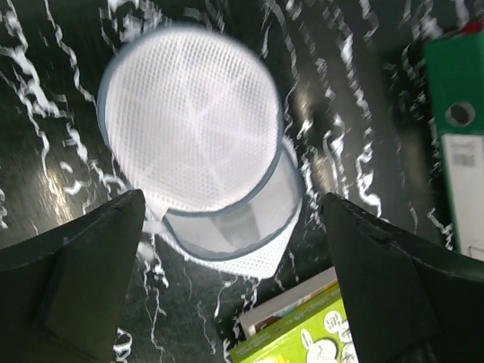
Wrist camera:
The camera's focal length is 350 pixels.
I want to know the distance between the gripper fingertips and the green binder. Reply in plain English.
About 35.1 cm.
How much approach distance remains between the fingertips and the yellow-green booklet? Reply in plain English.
About 0.9 cm along the axis.
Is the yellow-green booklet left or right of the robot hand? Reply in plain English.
Right for the yellow-green booklet.
